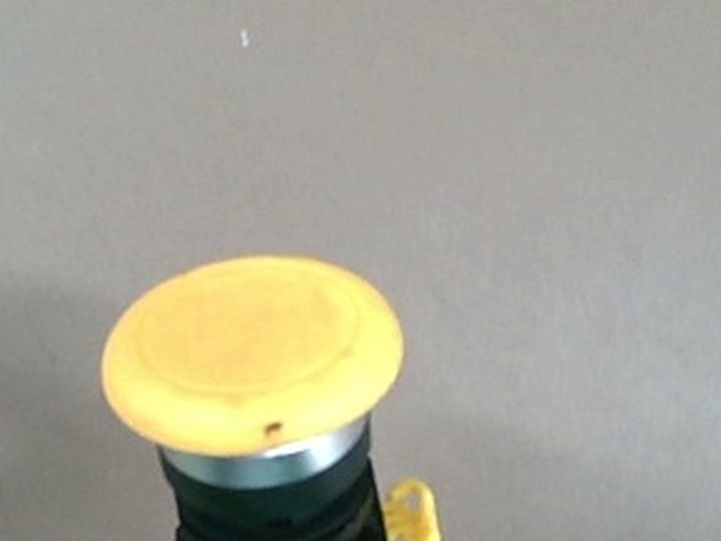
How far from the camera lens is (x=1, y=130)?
0.879 feet

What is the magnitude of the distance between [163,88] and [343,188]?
0.189 feet

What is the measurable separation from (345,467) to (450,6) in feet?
0.62

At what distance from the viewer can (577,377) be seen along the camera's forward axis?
28.4 centimetres

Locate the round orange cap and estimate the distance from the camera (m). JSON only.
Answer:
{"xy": [250, 352], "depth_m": 0.121}

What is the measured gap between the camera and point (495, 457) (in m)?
0.28

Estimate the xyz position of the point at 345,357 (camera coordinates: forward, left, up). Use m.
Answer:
(0.120, 0.002, -0.011)

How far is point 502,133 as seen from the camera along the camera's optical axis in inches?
11.25

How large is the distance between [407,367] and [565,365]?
47 millimetres

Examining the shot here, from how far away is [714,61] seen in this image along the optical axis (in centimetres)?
29.5

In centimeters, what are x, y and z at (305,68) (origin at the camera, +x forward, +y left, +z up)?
(28.0, 1.6, 5.8)

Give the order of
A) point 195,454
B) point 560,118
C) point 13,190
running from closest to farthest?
1. point 195,454
2. point 13,190
3. point 560,118

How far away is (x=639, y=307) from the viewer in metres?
0.29

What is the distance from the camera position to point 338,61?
0.28 meters

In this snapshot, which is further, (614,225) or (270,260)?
(614,225)

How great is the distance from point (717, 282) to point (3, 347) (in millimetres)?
208

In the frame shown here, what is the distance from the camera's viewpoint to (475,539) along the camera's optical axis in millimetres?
277

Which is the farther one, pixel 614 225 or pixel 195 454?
pixel 614 225
